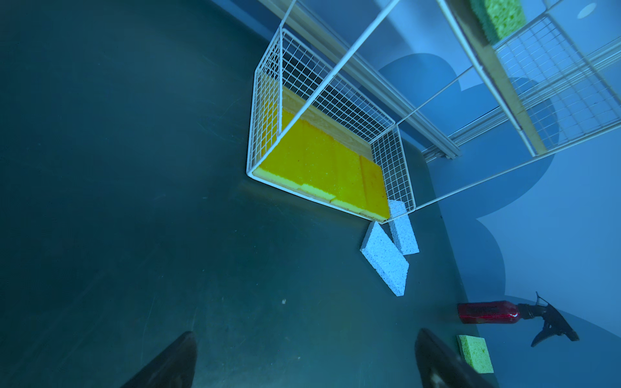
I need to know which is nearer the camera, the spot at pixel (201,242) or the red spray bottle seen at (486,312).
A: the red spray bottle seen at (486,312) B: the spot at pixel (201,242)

B

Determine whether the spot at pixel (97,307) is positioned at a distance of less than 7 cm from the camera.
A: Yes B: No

B

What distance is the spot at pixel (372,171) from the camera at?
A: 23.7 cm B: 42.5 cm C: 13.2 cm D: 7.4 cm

B

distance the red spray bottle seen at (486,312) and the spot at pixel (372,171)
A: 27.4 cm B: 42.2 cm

B

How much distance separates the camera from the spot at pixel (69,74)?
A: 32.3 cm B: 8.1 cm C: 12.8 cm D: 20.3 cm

D

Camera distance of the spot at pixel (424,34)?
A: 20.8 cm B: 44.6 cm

B

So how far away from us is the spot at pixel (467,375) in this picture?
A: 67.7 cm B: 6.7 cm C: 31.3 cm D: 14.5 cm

B

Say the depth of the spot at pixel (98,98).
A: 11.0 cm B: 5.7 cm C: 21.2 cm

C

